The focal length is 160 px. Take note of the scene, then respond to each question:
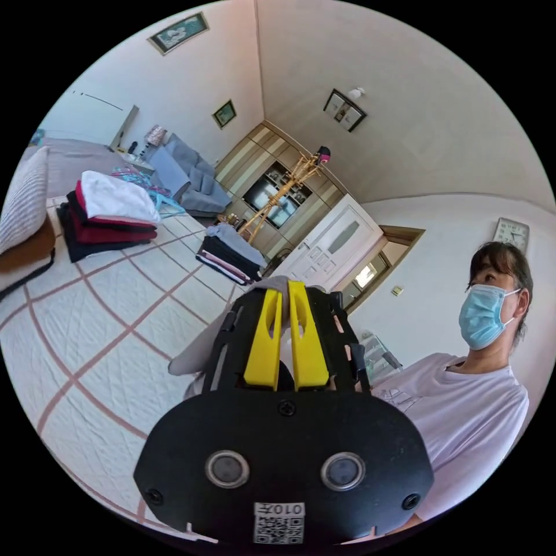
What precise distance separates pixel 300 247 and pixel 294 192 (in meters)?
2.142

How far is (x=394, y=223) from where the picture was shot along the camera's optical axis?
2196mm

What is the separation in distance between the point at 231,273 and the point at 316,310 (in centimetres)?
81.6

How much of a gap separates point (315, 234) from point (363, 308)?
146.4cm

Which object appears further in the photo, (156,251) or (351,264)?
(351,264)

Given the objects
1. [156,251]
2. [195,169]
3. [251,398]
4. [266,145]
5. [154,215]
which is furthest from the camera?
[266,145]

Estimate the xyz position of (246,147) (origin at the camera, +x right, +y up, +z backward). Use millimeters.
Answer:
(-911, 3591, -3317)

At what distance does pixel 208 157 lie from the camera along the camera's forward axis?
9.348 feet

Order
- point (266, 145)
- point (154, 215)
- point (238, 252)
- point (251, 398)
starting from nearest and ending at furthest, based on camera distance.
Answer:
point (251, 398) → point (154, 215) → point (238, 252) → point (266, 145)

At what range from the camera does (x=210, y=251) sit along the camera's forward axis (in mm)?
778

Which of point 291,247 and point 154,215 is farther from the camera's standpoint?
point 291,247

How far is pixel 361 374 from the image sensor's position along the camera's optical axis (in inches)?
2.41

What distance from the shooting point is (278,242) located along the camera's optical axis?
424.2 cm

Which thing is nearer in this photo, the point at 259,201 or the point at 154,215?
the point at 154,215

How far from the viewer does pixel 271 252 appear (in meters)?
4.295

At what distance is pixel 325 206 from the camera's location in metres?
3.862

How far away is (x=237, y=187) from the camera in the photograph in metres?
3.693

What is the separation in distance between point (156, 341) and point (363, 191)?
447.6 cm

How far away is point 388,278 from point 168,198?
2317 mm

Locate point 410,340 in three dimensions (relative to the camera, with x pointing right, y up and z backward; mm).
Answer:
(1041, -456, -999)

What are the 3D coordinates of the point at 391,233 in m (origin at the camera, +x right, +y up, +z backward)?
(1.847, 0.849, -2.268)

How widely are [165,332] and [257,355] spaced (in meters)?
0.418

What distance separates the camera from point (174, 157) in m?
1.702
